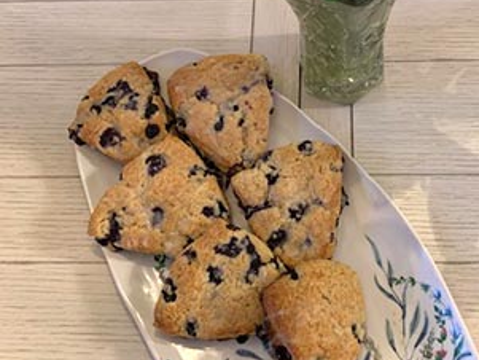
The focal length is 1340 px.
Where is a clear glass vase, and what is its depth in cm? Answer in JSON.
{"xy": [341, 42], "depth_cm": 94.6}
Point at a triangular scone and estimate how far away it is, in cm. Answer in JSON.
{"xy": [317, 332], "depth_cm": 85.0}
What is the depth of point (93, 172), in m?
0.951
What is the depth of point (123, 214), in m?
0.902
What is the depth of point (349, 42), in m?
0.946
